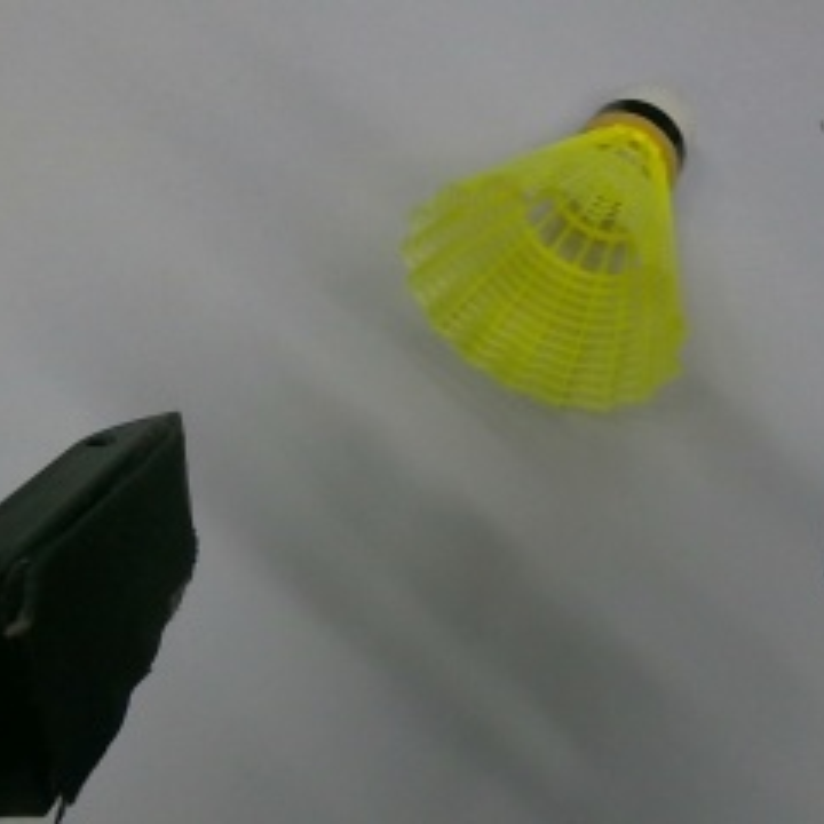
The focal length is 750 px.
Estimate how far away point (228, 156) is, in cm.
19.2
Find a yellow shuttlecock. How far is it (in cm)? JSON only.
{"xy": [561, 262], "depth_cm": 18.7}
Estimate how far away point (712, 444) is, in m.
0.187
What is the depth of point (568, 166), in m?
0.170
